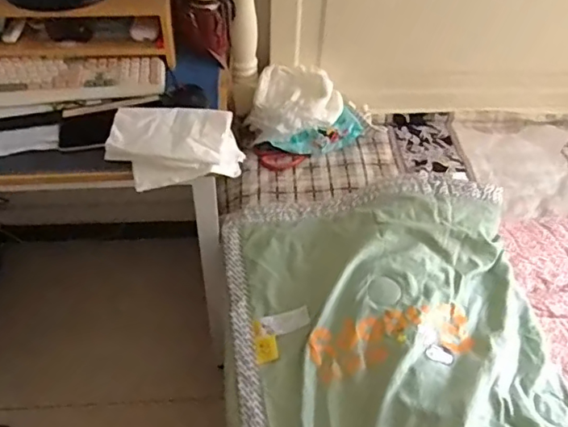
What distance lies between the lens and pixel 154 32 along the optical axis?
105.3 cm

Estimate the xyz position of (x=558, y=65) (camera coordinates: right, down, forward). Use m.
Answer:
(0.667, -0.359, 1.301)

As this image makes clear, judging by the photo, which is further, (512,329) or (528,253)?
(528,253)

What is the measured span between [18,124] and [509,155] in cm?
105.3

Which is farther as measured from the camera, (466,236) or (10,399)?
(10,399)

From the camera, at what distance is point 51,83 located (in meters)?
0.99

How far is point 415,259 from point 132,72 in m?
0.63

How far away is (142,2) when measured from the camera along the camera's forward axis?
1.01m

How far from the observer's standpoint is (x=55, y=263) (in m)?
1.60

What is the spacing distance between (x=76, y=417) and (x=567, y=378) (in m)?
1.02

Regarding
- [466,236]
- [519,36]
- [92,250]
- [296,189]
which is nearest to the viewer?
[466,236]

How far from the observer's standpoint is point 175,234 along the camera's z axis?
5.639 ft

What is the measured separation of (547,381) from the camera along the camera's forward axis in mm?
825

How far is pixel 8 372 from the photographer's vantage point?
1.46 m

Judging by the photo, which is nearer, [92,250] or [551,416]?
[551,416]

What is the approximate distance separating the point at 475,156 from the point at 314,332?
2.123 feet

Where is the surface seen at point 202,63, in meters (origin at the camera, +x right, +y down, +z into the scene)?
(-0.168, -0.308, 1.100)

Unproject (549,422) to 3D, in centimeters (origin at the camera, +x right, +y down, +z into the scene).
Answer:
(37.5, 29.4, 75.5)

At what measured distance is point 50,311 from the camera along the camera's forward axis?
157.9cm

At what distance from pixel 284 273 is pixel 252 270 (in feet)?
0.20

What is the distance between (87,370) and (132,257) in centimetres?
35.6

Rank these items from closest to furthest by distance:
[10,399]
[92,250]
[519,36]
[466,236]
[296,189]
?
[466,236] → [296,189] → [519,36] → [10,399] → [92,250]

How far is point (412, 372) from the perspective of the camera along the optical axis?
0.79 m
